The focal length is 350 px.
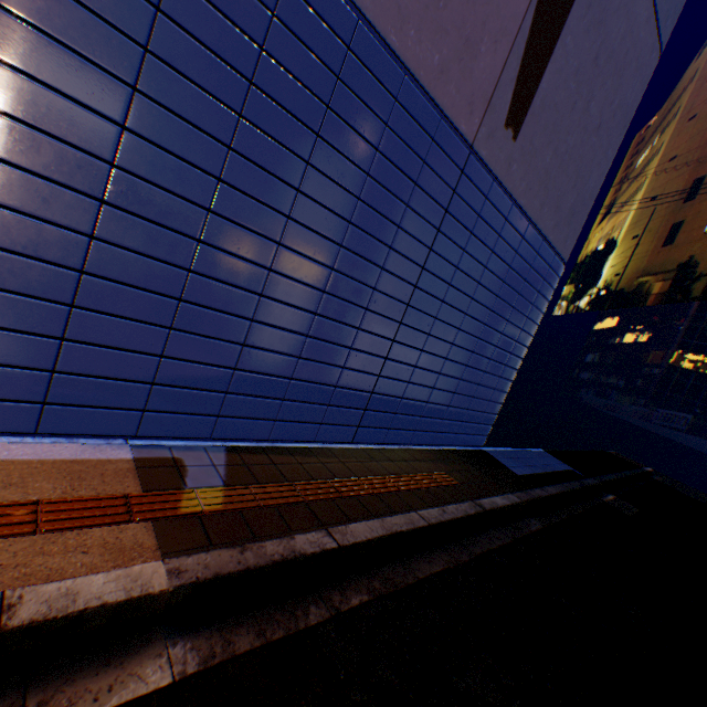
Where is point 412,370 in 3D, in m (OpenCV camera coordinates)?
(0.95, 0.27, 5.66)

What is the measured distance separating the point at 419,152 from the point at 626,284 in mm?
36763

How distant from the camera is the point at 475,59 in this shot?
4.36 metres

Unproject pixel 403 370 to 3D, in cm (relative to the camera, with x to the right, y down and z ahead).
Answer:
(79, 27, 553)

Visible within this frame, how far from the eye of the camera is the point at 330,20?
3.19 m

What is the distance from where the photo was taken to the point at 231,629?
2203mm

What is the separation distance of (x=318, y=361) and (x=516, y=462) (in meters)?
6.17

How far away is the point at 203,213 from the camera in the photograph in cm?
309

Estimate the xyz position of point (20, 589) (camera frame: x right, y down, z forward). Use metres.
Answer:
(-1.68, 1.19, 1.79)

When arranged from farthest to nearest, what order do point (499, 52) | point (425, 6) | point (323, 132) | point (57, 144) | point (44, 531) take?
point (499, 52) > point (425, 6) > point (323, 132) > point (57, 144) > point (44, 531)

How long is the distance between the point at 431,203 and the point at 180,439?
13.7 ft

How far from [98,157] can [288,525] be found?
10.5 feet

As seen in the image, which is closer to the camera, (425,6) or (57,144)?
(57,144)

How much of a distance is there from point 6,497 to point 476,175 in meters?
5.97

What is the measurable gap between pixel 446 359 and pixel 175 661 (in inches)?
205

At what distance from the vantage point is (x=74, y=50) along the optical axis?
90.8 inches

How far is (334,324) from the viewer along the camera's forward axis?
4375 millimetres

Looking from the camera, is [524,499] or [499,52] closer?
[499,52]

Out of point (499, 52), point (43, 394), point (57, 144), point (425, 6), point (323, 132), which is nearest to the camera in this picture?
point (57, 144)

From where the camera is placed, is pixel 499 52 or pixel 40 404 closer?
pixel 40 404

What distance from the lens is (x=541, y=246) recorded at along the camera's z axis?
6.86 meters

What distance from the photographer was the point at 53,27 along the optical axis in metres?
2.22

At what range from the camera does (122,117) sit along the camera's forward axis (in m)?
2.56
